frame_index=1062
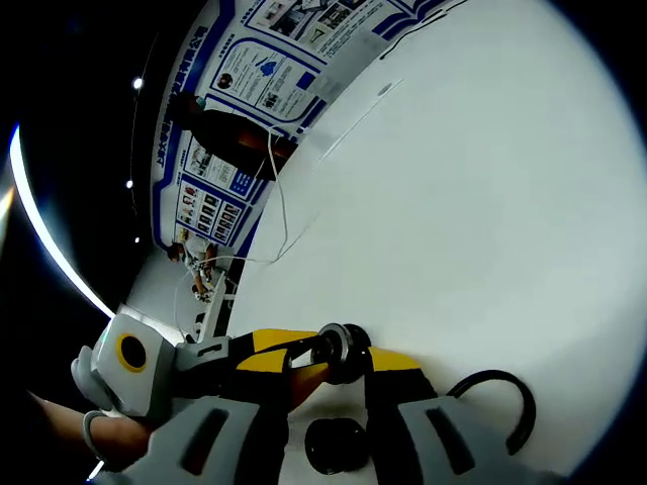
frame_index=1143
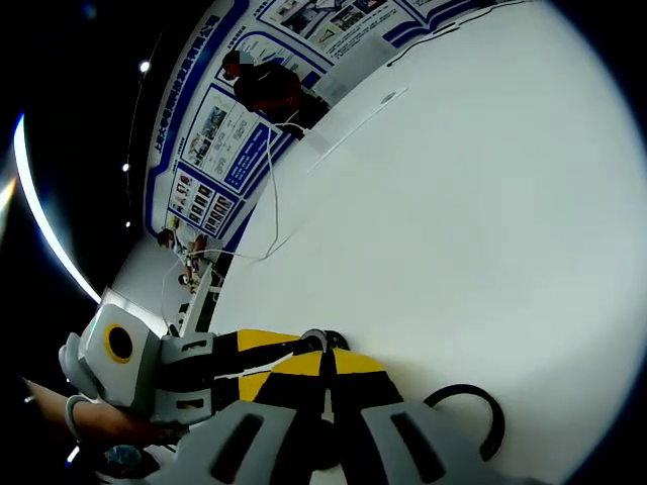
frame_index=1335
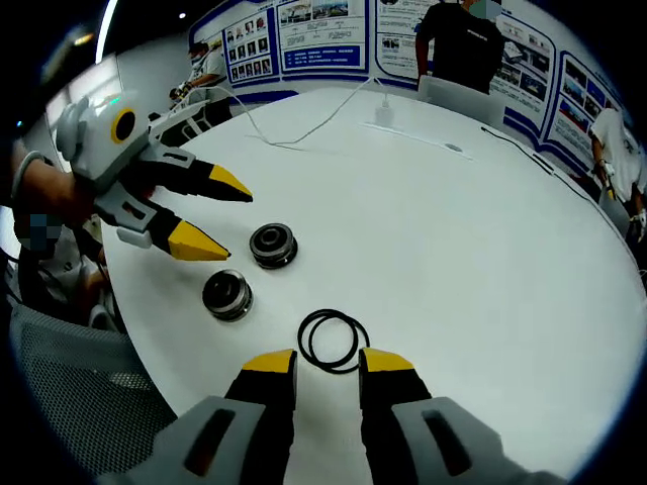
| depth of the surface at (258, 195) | 26.7 cm. |
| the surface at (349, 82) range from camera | 174.9 cm. |
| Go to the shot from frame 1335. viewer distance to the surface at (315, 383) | 12.7 cm. |
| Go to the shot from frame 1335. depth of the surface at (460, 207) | 24.1 cm. |
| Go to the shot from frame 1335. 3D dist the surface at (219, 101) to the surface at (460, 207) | 237.0 cm. |
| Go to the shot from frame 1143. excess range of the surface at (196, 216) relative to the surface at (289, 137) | 94.2 cm. |
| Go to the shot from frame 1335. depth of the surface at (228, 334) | 15.1 cm. |
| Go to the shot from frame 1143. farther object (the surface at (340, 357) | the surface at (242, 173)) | The surface at (242, 173). |
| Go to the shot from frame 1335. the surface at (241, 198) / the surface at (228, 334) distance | 12.0 cm. |
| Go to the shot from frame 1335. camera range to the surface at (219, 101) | 159.1 cm. |
